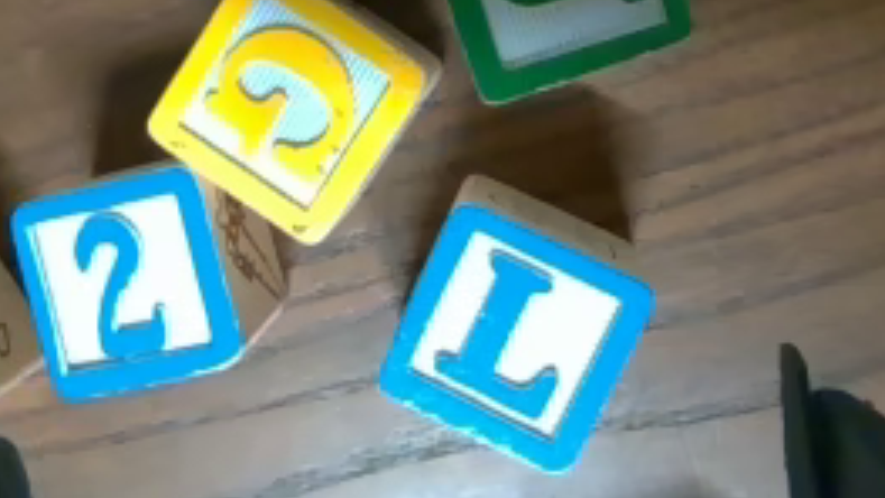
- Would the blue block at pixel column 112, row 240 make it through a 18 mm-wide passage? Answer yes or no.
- No.
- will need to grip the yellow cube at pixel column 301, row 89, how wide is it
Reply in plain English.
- 30 mm or so.
